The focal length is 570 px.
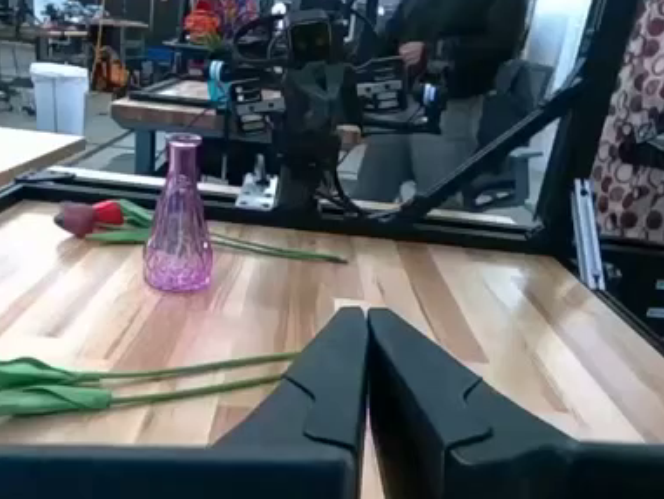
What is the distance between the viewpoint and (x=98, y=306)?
1.655 feet

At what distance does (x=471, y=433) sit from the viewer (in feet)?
0.204

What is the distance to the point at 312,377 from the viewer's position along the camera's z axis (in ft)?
0.247

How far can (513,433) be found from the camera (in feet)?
0.204

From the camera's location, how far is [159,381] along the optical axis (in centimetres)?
41.4

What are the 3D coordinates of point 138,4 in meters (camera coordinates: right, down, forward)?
(-1.650, -2.085, 4.705)

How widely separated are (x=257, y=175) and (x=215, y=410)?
0.545 m

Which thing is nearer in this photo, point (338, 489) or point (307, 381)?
point (338, 489)

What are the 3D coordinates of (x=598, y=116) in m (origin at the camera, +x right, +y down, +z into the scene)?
(0.348, -0.175, 0.740)

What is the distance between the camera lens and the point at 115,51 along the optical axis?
15.594 ft

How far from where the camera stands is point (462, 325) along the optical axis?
0.562 m

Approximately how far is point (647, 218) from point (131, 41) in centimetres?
416.1

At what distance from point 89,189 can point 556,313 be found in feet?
2.011

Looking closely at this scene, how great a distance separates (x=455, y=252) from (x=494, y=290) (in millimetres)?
120

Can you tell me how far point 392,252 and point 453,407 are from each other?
0.671m

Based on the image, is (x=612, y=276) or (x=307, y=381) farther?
(x=612, y=276)

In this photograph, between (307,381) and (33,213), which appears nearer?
(307,381)

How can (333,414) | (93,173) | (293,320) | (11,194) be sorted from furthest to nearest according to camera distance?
(93,173), (11,194), (293,320), (333,414)

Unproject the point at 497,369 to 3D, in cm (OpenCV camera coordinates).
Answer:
(14.2, 10.2, 49.0)

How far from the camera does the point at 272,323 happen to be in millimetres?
519

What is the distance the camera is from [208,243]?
22.24 inches

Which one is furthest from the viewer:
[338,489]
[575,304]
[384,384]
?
[575,304]

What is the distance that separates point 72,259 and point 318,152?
325mm
